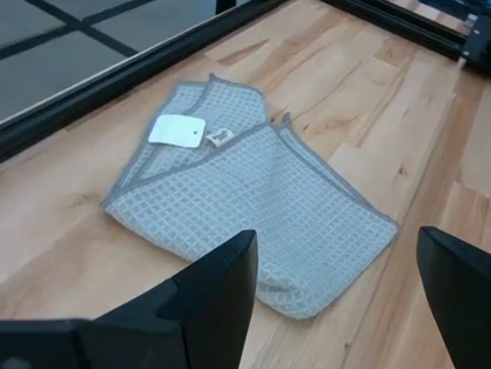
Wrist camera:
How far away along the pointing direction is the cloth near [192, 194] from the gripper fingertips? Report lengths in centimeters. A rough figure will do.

19 centimeters

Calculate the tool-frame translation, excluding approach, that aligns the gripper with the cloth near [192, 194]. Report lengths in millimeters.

100 millimeters to the left; 63 millimeters down

